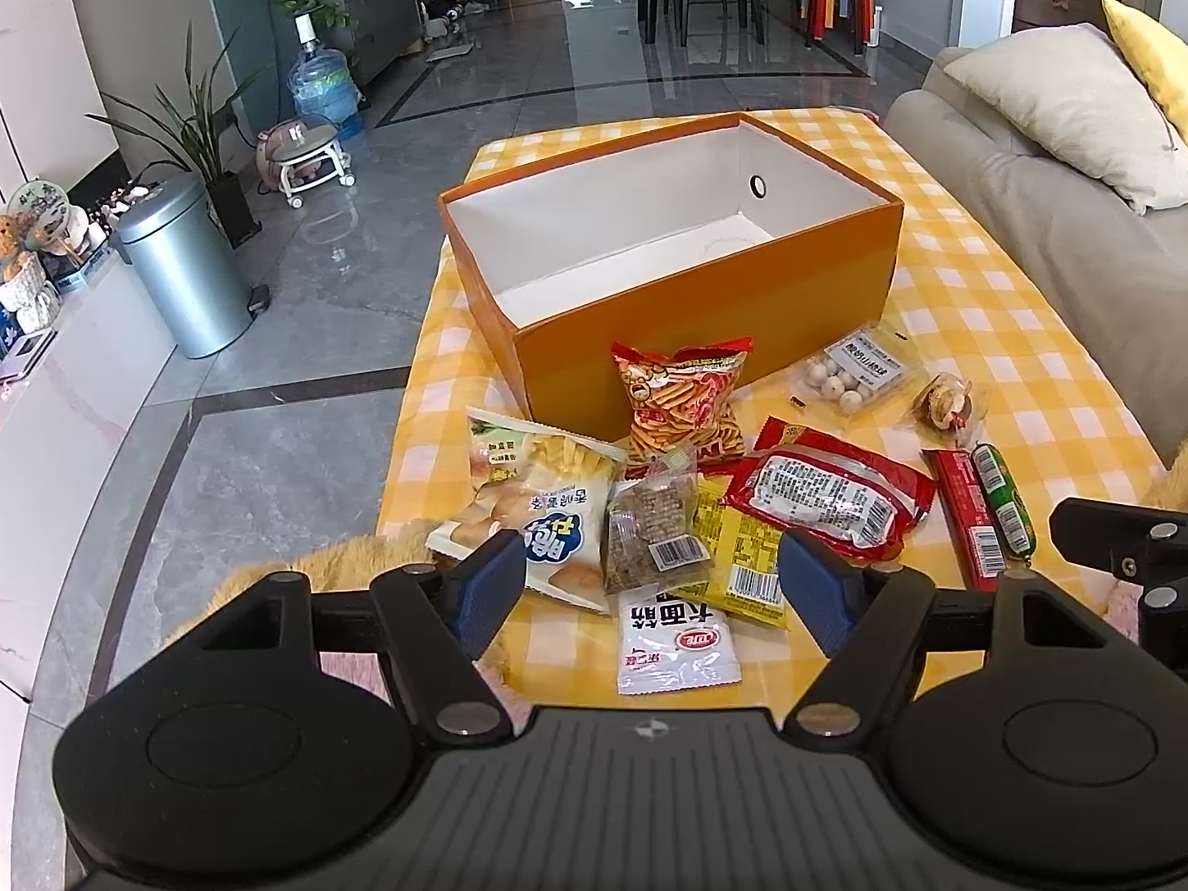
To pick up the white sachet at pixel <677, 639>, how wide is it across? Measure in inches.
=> 2.2
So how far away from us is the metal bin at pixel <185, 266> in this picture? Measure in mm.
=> 1032
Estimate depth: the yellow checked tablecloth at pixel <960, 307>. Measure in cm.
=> 48.3
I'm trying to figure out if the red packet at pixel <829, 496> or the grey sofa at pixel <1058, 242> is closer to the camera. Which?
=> red packet
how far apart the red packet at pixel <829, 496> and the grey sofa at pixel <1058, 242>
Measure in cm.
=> 57.3
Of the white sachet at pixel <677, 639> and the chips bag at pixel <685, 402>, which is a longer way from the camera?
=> chips bag
